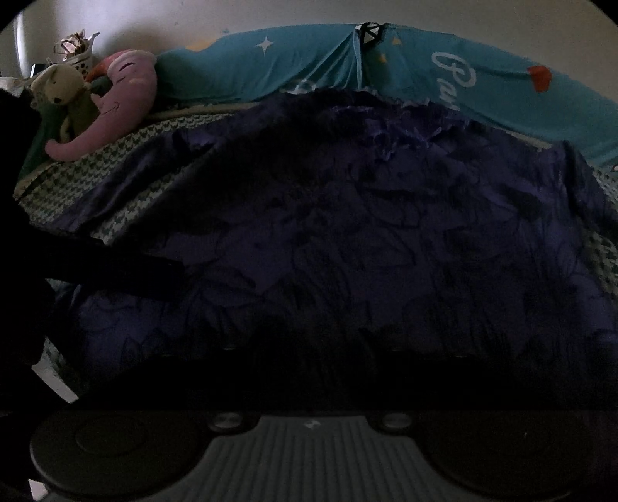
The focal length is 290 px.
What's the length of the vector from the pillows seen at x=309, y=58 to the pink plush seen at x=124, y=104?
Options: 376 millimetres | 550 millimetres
376 millimetres
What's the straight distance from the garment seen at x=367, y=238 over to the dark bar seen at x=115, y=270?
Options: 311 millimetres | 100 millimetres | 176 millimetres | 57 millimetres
176 millimetres
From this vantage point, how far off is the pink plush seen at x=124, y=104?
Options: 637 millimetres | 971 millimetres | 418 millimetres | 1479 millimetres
418 millimetres
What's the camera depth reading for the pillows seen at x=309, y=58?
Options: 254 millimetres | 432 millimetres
432 millimetres
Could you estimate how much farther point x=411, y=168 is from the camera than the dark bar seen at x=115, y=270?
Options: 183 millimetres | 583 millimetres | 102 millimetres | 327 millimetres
183 millimetres
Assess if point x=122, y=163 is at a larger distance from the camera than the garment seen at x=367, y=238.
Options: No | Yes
Yes
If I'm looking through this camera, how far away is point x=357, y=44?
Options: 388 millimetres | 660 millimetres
388 millimetres
